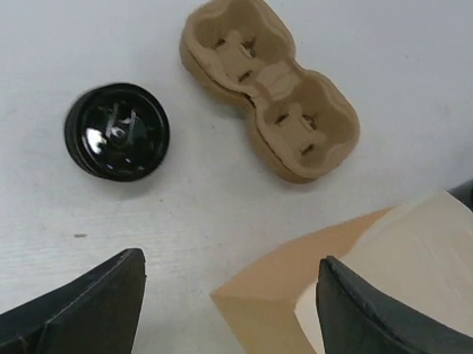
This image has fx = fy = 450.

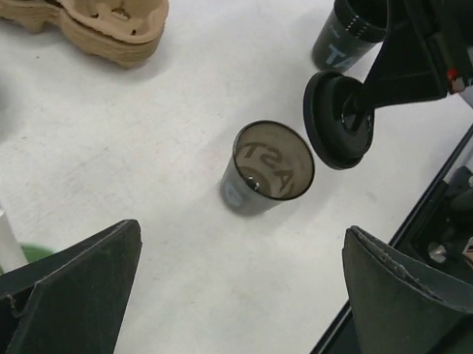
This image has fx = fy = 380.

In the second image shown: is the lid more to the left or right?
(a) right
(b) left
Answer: (a) right
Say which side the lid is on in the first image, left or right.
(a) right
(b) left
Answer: (b) left
